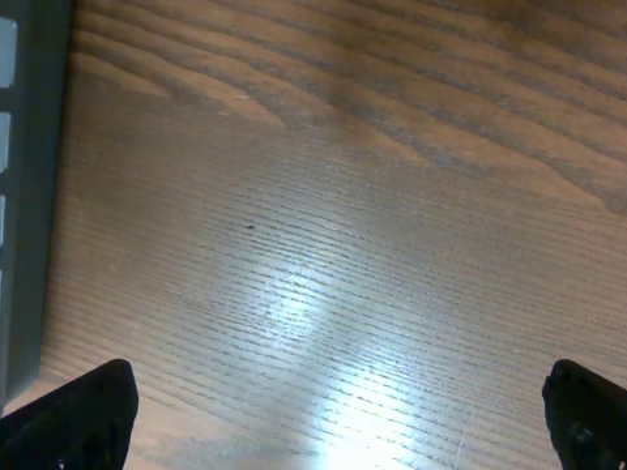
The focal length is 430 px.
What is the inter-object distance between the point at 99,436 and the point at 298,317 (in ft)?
0.504

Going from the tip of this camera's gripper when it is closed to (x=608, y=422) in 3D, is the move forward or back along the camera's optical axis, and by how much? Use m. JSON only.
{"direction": "back", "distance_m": 0.026}

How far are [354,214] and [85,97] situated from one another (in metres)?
0.153

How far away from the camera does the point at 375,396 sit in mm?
241

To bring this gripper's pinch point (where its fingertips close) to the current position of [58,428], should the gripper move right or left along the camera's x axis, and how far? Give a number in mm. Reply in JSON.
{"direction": "left", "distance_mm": 49}

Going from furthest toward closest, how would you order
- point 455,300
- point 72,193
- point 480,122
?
point 72,193, point 455,300, point 480,122

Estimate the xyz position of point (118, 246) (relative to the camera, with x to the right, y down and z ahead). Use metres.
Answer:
(-0.109, 0.006, 0.244)

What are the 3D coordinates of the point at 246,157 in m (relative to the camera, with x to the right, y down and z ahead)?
(-0.034, -0.040, 0.220)

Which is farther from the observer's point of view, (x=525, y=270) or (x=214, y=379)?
(x=214, y=379)

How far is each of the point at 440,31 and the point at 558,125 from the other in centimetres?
7.0

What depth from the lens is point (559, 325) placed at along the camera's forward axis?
0.701ft

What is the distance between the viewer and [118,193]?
237 millimetres

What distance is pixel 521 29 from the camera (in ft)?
0.605

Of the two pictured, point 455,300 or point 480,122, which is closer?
point 480,122

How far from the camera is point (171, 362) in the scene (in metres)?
0.257

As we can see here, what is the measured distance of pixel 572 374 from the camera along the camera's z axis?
0.271ft

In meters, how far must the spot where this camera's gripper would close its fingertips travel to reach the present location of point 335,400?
0.163

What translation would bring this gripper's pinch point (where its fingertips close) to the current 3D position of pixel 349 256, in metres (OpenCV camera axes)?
(0.015, -0.023, 0.128)

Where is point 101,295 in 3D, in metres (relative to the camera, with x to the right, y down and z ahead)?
(-0.124, 0.036, 0.254)

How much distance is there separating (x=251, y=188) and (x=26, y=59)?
0.109 metres

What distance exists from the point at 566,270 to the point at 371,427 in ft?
0.456

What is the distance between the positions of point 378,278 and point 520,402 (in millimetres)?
107

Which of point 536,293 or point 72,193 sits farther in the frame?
point 72,193

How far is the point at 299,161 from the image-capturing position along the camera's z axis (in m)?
0.215

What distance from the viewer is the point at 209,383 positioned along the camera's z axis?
257 mm

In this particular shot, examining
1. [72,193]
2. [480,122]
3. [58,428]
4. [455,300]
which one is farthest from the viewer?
[72,193]

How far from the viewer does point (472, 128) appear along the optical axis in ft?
0.650
